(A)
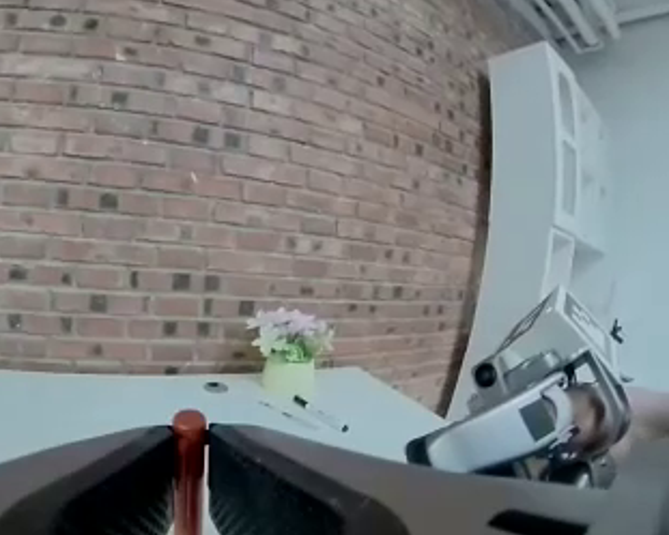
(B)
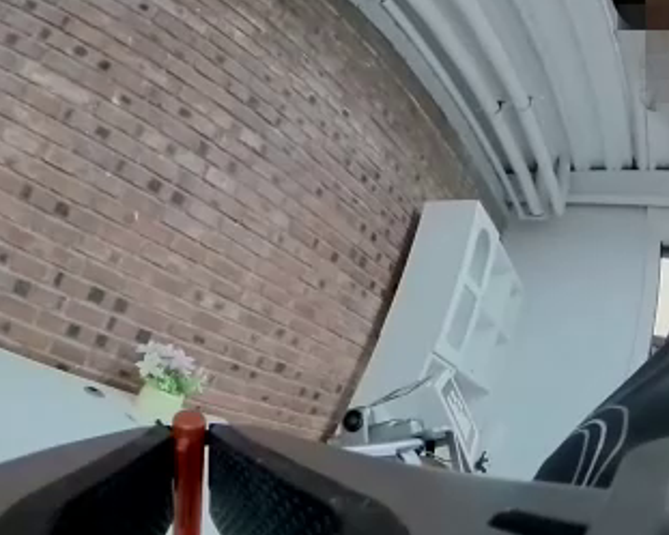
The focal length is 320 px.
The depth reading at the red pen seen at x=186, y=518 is 9.7 cm.
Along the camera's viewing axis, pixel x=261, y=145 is 104.4 cm out.
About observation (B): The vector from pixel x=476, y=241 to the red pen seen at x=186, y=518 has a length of 160.7 cm.
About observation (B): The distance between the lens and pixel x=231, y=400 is 106.5 cm.
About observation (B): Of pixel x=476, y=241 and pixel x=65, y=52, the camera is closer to pixel x=65, y=52.
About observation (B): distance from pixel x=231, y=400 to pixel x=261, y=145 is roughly 90.3 cm
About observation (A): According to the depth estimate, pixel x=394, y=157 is 108.0 cm from the camera.
